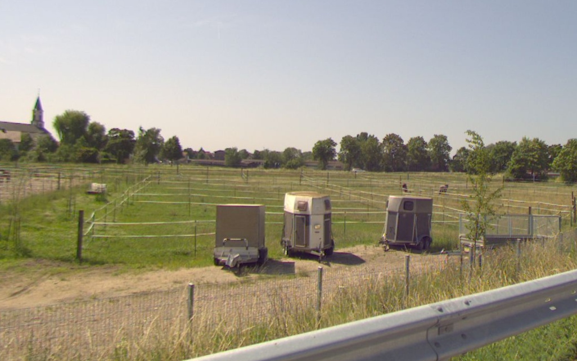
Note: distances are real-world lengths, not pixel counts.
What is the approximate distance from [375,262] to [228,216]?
6.73 m

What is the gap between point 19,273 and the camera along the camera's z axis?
2042 cm

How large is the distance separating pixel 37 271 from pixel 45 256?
13.8 ft

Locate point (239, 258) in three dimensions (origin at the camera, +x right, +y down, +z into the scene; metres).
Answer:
(-1.70, 2.77, 21.31)

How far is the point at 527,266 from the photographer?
15300 millimetres

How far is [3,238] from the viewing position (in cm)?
2732

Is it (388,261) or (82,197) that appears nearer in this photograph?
(388,261)

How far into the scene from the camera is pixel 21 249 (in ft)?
81.6

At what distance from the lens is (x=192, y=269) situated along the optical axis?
71.0ft

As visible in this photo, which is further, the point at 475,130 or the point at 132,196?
the point at 132,196

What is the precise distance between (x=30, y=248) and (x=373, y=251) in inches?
586

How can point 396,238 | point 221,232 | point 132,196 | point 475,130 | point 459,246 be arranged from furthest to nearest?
point 132,196, point 396,238, point 459,246, point 221,232, point 475,130

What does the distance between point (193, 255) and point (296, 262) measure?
16.4 ft

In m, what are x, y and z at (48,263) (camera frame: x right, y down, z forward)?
(-8.91, 2.99, 22.96)

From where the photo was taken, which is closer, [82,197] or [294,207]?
[294,207]

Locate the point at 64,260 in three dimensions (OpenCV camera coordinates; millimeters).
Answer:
(-8794, 3055, 24245)

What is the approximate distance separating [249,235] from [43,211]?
21827mm

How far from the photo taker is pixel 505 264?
14444mm

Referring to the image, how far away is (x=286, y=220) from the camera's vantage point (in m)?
27.0

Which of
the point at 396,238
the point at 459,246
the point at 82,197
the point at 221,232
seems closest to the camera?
the point at 221,232

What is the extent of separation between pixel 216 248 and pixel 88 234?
11.3 m

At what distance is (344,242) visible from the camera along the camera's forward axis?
31.3 meters

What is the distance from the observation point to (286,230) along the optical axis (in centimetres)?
2695
